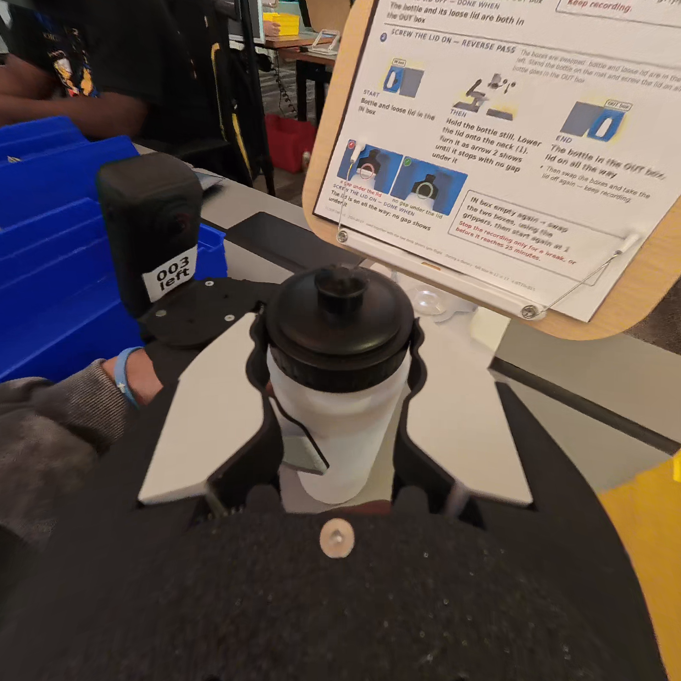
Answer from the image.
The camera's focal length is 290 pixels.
What's the distance from my viewpoint to the point at column 148, row 311?
(A) 18.9 centimetres (B) 29.7 centimetres
(A)
What's the distance from my viewpoint to the point at column 420, row 679?
(A) 0.9 centimetres (B) 1.4 centimetres (C) 2.2 centimetres (D) 3.6 centimetres
(D)
What's the distance from my viewpoint to the point at column 147, row 17?
(A) 115.2 centimetres (B) 78.2 centimetres
(B)
What's the distance from my viewpoint to the point at column 223, row 41?
(A) 45.0 centimetres (B) 95.5 centimetres (C) 21.2 centimetres
(B)
What's the distance from my viewpoint to the point at column 485, row 82?
(A) 60.5 centimetres (B) 23.7 centimetres (C) 37.9 centimetres (D) 14.9 centimetres
(B)
